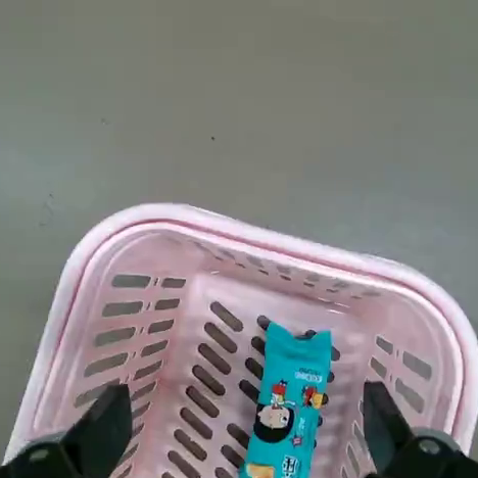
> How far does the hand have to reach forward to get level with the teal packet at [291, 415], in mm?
Roughly 120 millimeters.
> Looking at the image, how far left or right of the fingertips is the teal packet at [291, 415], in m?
It's 0.022 meters to the right.
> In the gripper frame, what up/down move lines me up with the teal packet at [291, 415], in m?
It's 0.081 meters down in the gripper's frame.
